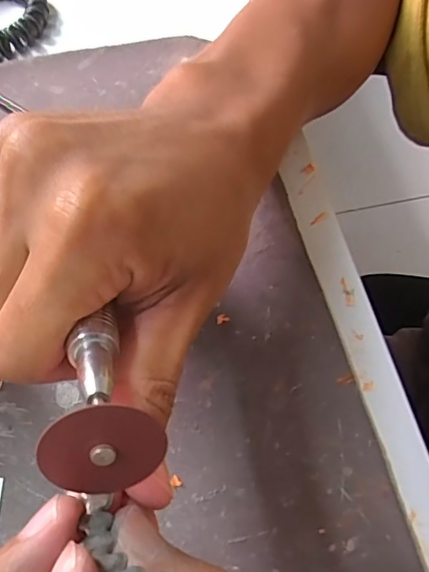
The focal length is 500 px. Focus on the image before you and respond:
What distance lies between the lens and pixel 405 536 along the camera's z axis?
7.81 inches

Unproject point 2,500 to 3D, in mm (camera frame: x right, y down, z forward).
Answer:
(-88, 89, 193)

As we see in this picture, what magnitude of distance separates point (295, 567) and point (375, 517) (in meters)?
0.037

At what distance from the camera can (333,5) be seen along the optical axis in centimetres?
26.0

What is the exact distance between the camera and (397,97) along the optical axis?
0.325 m

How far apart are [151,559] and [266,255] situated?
17.1 cm

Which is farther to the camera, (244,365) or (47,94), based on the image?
(47,94)

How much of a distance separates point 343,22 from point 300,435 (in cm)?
19.9

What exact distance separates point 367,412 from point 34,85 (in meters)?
0.255

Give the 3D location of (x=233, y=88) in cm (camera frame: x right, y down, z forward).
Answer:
(0.6, -7.3, 19.4)

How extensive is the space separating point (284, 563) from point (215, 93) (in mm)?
179

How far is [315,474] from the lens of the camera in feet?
0.677

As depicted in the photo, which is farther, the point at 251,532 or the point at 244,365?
the point at 244,365

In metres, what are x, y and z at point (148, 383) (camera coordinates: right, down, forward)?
(-0.017, 0.025, 0.125)

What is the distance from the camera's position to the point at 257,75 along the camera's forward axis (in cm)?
20.2

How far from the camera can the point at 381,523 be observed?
0.200 m

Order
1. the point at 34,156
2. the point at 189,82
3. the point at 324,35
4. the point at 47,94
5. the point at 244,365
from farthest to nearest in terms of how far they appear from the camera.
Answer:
the point at 47,94 > the point at 324,35 > the point at 244,365 > the point at 189,82 > the point at 34,156

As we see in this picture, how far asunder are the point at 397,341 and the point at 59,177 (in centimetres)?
46.1

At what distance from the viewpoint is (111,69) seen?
0.299 metres

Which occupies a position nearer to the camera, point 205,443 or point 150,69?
point 205,443

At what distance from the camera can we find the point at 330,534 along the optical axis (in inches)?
7.74

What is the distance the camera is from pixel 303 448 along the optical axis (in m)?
0.210

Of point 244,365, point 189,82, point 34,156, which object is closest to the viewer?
point 34,156
